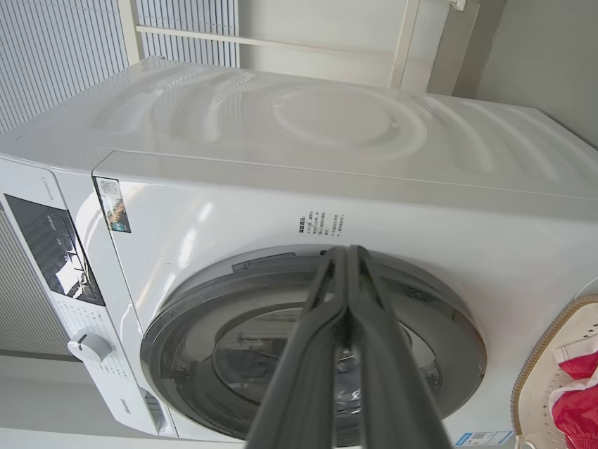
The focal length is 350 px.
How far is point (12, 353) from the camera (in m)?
2.120
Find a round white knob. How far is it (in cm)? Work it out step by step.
Location: (88, 347)
Opposite edges: (76, 334), (102, 359)
Size in pixels = √((102 − 76)² + (359 − 334)²) = 36 px
Real size ≈ 5.6 cm
Depth = focal length × real size / size in pixels = 350 × 5.6 / 36 = 54.4 cm
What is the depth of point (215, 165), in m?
0.395
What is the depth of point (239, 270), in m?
0.387
